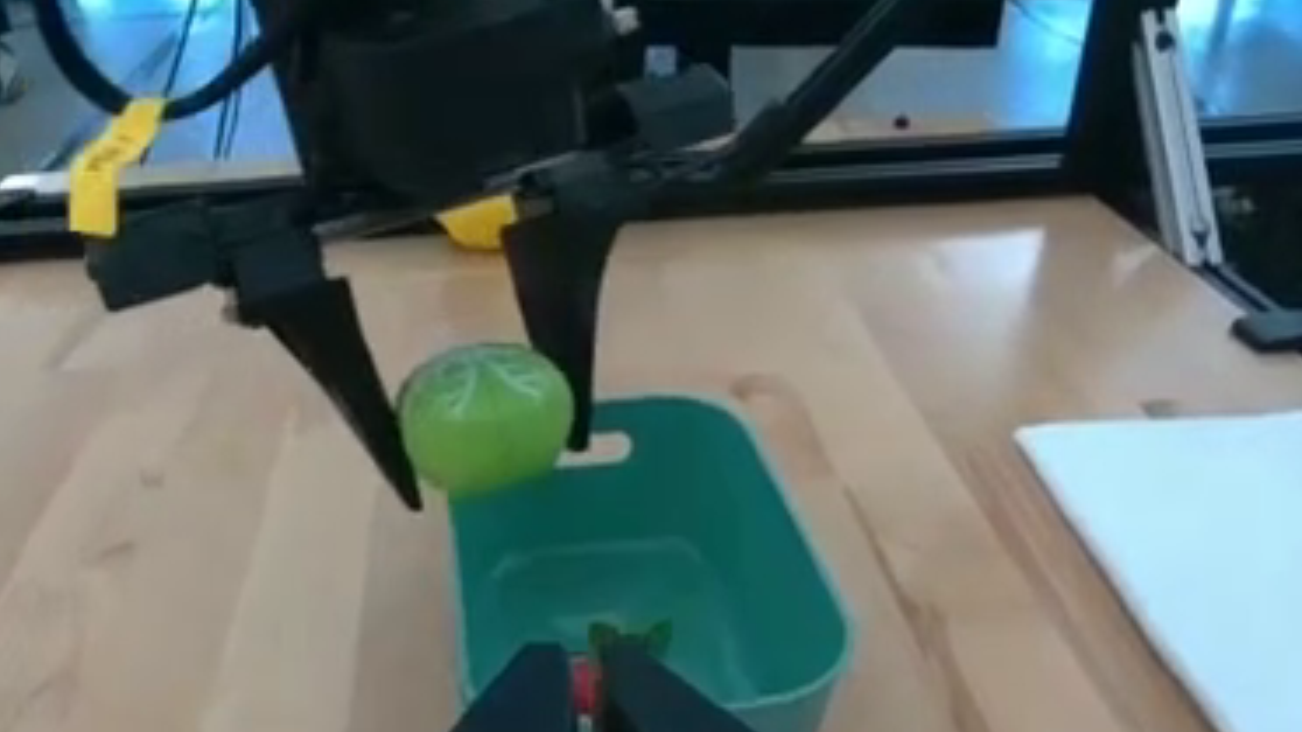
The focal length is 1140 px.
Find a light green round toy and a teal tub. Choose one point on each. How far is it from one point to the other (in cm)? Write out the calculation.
Light green round toy: pixel (488, 404), depth ~ 29.7 cm
Teal tub: pixel (642, 537), depth ~ 40.8 cm
Gap in the image plane ~ 6.7 cm
Depth gap = 40.8 - 29.7 = 11.1 cm
Straight-line distance = sqrt(gap in the image plane**2 + depth gap**2) = sqrt(6.7**2 + 11.1**2) = 13.0 cm
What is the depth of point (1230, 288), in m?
0.559
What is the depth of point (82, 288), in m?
0.650
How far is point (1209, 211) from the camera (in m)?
0.594
